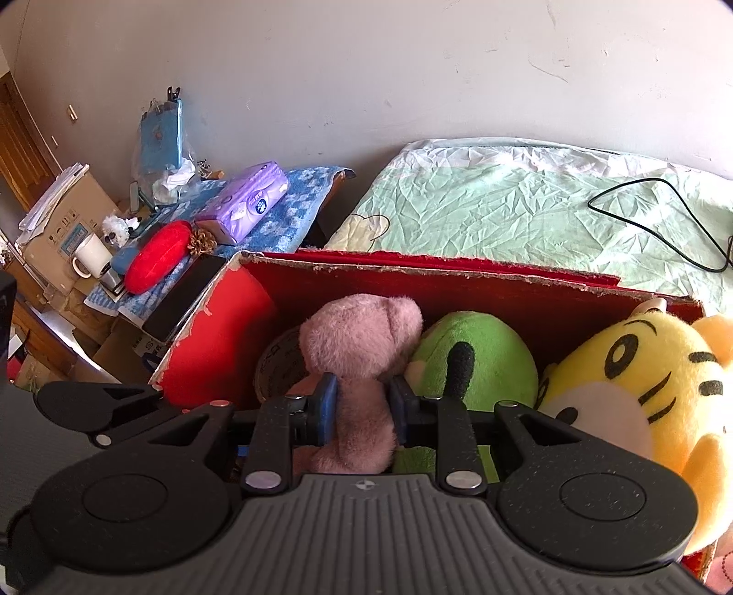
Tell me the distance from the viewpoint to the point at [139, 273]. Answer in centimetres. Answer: ~49.1 cm
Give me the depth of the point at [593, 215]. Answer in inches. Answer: ~13.8 in
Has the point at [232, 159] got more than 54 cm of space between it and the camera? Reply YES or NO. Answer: YES
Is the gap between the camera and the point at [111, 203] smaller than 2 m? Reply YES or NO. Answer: YES
